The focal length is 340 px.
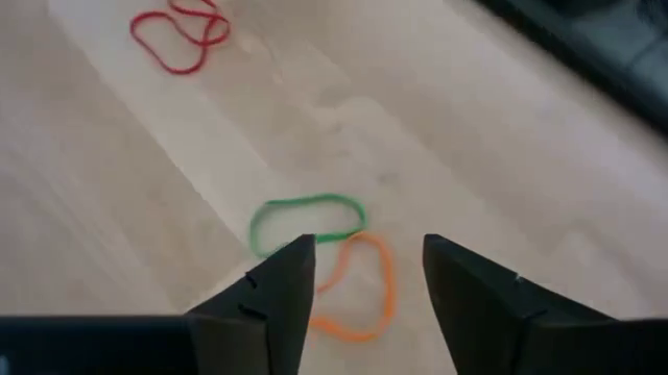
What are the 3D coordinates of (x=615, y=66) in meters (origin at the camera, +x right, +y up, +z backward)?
(0.236, 0.105, -0.283)

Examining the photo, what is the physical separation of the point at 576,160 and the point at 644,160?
0.06 metres

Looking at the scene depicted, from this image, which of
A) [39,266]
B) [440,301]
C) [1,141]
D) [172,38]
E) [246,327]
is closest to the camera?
[246,327]

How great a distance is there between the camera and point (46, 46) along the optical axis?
0.800 feet

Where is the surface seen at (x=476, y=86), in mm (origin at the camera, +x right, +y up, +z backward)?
(114, 83, -272)

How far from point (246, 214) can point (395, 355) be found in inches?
4.71

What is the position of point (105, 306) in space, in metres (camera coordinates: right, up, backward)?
(-0.125, -0.064, -0.182)

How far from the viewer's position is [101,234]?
0.645ft

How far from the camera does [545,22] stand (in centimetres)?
29.3

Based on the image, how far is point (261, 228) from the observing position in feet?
0.68

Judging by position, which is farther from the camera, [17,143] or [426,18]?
[426,18]

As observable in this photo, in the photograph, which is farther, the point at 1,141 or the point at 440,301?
the point at 1,141

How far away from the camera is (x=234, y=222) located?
208 millimetres

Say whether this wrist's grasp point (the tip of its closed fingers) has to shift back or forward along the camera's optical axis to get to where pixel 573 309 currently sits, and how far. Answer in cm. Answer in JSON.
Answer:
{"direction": "back", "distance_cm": 4.9}

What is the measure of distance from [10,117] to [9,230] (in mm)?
81

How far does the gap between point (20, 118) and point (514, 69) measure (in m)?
0.37

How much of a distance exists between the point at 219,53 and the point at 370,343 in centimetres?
23.0

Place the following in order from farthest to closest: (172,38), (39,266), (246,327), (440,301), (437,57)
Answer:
(437,57) > (172,38) > (39,266) > (440,301) > (246,327)

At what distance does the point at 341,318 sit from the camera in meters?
0.19

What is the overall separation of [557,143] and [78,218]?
1.093ft

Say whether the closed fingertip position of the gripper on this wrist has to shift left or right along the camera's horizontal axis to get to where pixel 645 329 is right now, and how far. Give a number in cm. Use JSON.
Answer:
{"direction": "right", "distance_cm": 2.5}

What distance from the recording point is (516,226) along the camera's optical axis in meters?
0.23

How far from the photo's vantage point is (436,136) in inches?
9.78

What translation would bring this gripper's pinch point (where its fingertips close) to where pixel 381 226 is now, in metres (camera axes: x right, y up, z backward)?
(0.019, -0.005, -0.107)

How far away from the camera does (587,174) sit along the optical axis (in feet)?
0.82

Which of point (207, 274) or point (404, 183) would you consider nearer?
point (207, 274)

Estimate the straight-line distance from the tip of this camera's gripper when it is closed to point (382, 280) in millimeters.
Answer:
102
